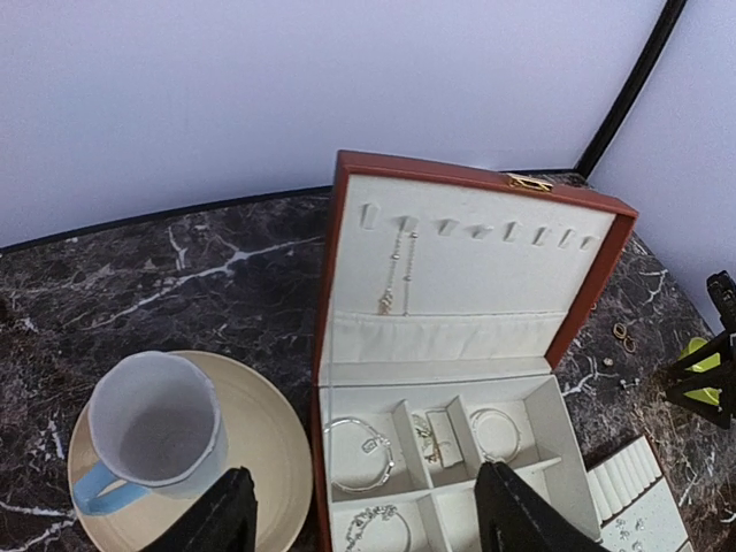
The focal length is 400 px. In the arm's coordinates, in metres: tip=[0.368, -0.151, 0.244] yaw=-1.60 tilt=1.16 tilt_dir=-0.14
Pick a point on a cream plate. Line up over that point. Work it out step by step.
Cream plate: pixel (267, 439)
Where the gripper would land: (299, 538)
Offset right in the image: about -0.031 m
Offset up in the image: about 0.080 m
Image right, in the arm's axes = (cos(yaw), sin(yaw)) = (cos(-1.60), sin(-1.60)) = (-0.029, -1.000)
Image up, in the arm's axes = (-sin(yaw), cos(yaw)) = (1.000, -0.029)
Move = offset right * image right + offset up * image up = -0.031 * (-0.029, -1.000) + 0.080 * (1.000, -0.029) = (0.081, 0.029) m
Target = tip + move = (0.368, -0.151) + (0.081, 0.029) = (0.449, -0.122) m
Distance to move = sqrt(0.081^2 + 0.029^2) = 0.086 m
Lined up before the move (within 0.02 m)? 0.086 >= 0.02, so no
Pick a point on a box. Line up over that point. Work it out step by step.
Box: pixel (466, 275)
Where the gripper would land: (299, 538)
Offset right in the image: about 0.095 m
Offset up in the image: about 0.164 m
Image right, in the arm's axes = (cos(yaw), sin(yaw)) = (cos(-1.60), sin(-1.60)) = (-0.029, -1.000)
Image up, in the arm's axes = (-sin(yaw), cos(yaw)) = (1.000, -0.029)
Move = offset right * image right + offset up * image up = 0.095 * (-0.029, -1.000) + 0.164 * (1.000, -0.029) = (0.161, -0.100) m
Target = tip + move = (0.368, -0.151) + (0.161, -0.100) = (0.529, -0.251) m
Distance to move = sqrt(0.161^2 + (-0.100)^2) = 0.190 m
Lined up before the move (within 0.02 m)? 0.190 >= 0.02, so no
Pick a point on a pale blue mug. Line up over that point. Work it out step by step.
Pale blue mug: pixel (156, 428)
Where the gripper would land: (299, 538)
Offset right in the image: about -0.117 m
Offset up in the image: about 0.067 m
Image right, in the arm's axes = (cos(yaw), sin(yaw)) = (cos(-1.60), sin(-1.60)) = (-0.029, -1.000)
Image up, in the arm's axes = (-sin(yaw), cos(yaw)) = (1.000, -0.029)
Move = offset right * image right + offset up * image up = -0.117 * (-0.029, -1.000) + 0.067 * (1.000, -0.029) = (0.070, 0.115) m
Target = tip + move = (0.368, -0.151) + (0.070, 0.115) = (0.438, -0.036) m
Distance to move = sqrt(0.070^2 + 0.115^2) = 0.135 m
Lined up before the move (within 0.02 m)? 0.135 >= 0.02, so no
